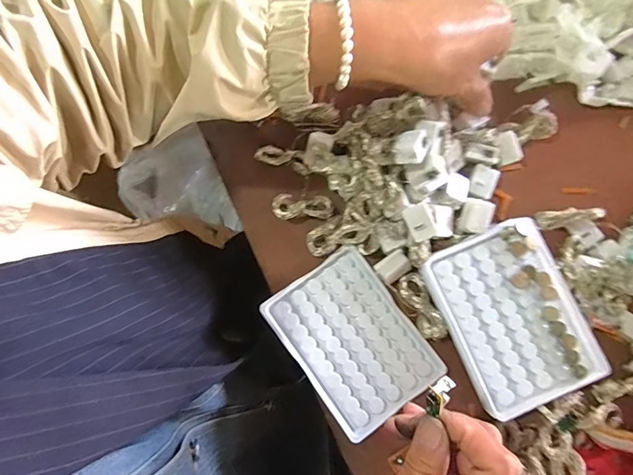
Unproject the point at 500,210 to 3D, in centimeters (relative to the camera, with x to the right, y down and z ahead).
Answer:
(16.0, -2.4, 37.3)

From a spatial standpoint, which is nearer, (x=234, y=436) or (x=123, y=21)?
(x=123, y=21)

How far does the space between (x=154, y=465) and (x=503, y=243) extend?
295 mm

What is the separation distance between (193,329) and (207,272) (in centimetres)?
7.3

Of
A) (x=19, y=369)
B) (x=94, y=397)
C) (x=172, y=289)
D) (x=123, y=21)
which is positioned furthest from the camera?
(x=172, y=289)

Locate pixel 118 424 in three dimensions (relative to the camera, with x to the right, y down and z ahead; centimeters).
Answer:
(-10.5, 9.9, 21.7)

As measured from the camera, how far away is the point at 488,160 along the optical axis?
1.187 feet

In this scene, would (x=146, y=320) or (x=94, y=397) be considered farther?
(x=146, y=320)

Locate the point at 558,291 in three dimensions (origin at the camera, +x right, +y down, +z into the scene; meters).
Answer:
(0.189, 0.042, 0.336)

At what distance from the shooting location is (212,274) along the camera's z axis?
38.7 centimetres

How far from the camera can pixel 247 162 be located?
367mm

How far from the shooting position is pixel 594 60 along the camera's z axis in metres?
0.364

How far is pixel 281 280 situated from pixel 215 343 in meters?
0.079

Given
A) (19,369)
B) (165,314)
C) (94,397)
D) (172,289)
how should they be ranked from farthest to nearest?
(172,289)
(165,314)
(94,397)
(19,369)

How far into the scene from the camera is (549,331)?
1.084 feet

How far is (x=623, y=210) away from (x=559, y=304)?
0.386 feet

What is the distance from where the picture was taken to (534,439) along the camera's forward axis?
12.80 inches

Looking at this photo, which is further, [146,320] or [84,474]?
[146,320]

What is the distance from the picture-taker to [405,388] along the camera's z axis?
33.9 cm

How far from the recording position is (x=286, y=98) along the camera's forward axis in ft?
0.918

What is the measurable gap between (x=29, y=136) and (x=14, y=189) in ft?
0.111

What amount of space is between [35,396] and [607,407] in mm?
386

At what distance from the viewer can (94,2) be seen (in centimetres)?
24.8
